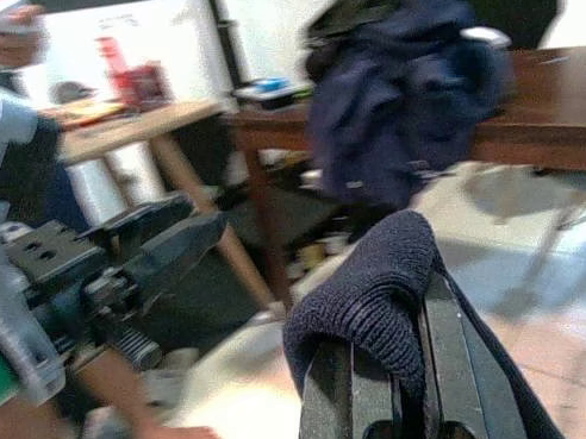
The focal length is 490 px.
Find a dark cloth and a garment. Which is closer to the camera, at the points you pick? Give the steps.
Dark cloth: at (367, 306), depth ≈ 7.4 cm
Garment: at (409, 87), depth ≈ 66.1 cm
Comparison: 7.4 < 66.1
Closer: dark cloth
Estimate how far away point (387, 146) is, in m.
0.703
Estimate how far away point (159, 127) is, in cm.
110.2
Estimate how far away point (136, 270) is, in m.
0.218
